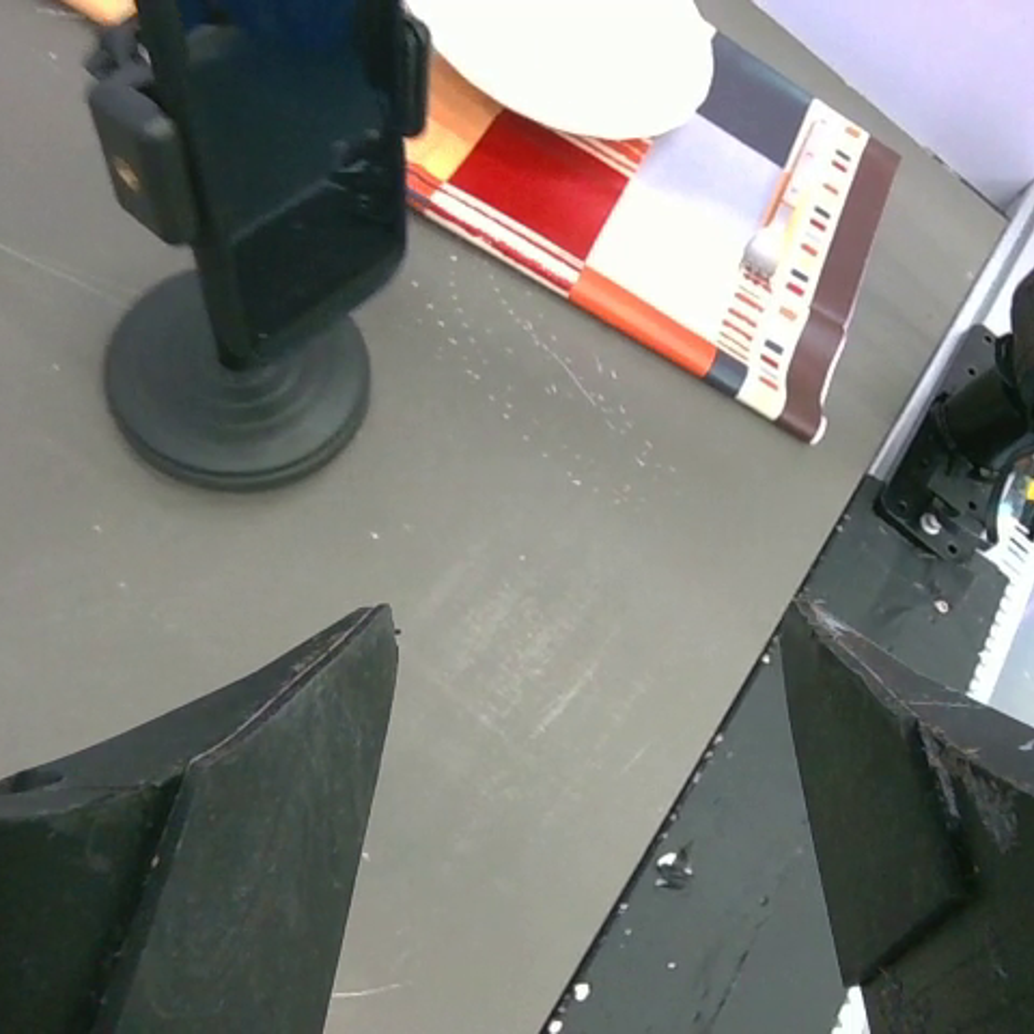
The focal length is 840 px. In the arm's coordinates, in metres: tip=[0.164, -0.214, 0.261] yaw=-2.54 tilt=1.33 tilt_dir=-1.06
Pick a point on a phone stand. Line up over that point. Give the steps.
Phone stand: at (255, 151)
Spot straight below the gripper: (400, 797)
Error right in the picture ≈ -0.078 m
Error up in the picture ≈ 0.134 m
Picture right, in the arm's axes = (cos(yaw), sin(yaw)) = (cos(-2.54), sin(-2.54)) = (-0.824, -0.566)
Picture up, in the arm's axes = (-sin(yaw), cos(yaw)) = (0.566, -0.824)
Move = error right * picture right + error up * picture up = -0.078 * (-0.824, -0.566) + 0.134 * (0.566, -0.824) = (0.140, -0.066) m
Goal = tip + move = (0.164, -0.214) + (0.140, -0.066) = (0.304, -0.280) m
Length of the move = sqrt(0.140^2 + (-0.066)^2) = 0.155 m
Lined up before moving (within 0.02 m)? 0.155 >= 0.02, so no
